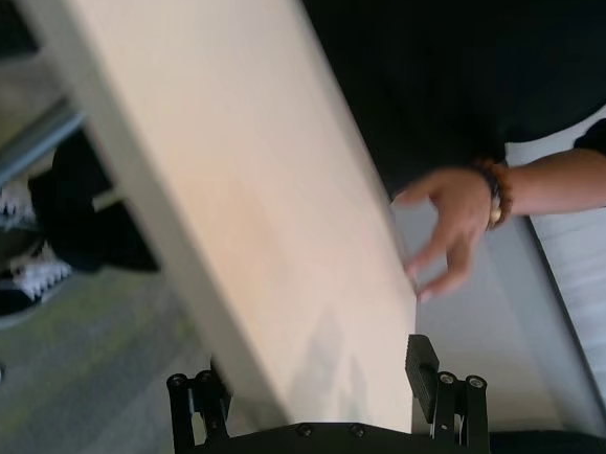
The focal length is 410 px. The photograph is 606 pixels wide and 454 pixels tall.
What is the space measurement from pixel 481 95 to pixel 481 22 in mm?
76

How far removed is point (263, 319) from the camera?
0.139m

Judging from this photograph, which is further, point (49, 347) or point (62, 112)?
point (49, 347)

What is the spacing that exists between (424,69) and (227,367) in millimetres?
445

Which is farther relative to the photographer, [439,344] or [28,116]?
[439,344]

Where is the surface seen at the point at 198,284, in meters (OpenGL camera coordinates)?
(-0.033, -0.018, -0.128)

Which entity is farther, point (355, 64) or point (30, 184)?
point (30, 184)

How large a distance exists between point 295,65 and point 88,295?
0.897 metres

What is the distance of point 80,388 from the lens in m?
0.895

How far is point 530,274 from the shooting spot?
125.4 cm

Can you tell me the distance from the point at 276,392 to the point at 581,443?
5.185 feet

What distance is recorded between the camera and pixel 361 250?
11.76 inches

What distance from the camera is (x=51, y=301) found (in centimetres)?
91.0

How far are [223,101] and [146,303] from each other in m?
1.093

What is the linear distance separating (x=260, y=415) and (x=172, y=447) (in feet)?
3.599

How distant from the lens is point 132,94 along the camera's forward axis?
12.4 centimetres

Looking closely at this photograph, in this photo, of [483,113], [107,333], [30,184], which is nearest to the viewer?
[483,113]

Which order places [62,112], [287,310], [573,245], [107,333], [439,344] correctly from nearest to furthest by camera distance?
[287,310]
[62,112]
[107,333]
[573,245]
[439,344]

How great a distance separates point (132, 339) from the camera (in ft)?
3.491

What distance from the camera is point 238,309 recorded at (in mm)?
130

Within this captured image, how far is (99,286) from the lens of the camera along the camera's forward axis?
3.408 feet

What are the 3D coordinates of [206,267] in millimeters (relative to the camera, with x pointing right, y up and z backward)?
(-29, -12, -126)

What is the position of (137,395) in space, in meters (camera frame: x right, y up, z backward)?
(-0.415, -0.424, -1.013)
